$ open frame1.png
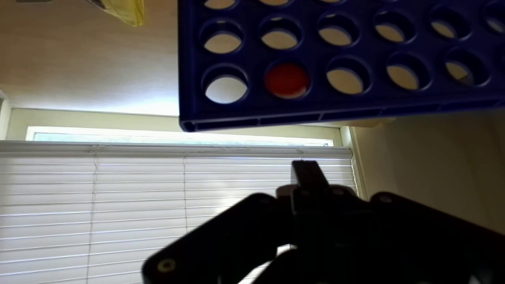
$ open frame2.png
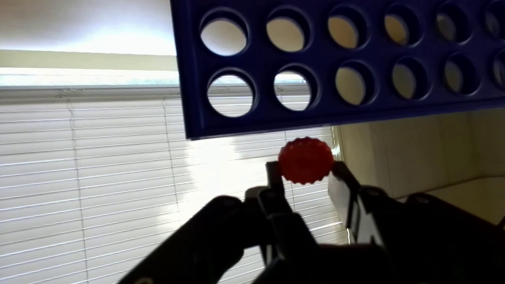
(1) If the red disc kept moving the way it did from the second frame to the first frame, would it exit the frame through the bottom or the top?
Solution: The top
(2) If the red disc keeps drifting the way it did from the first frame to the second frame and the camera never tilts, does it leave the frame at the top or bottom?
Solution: Bottom
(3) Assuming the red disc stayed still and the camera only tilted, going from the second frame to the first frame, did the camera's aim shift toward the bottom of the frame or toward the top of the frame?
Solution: Toward the bottom of the frame
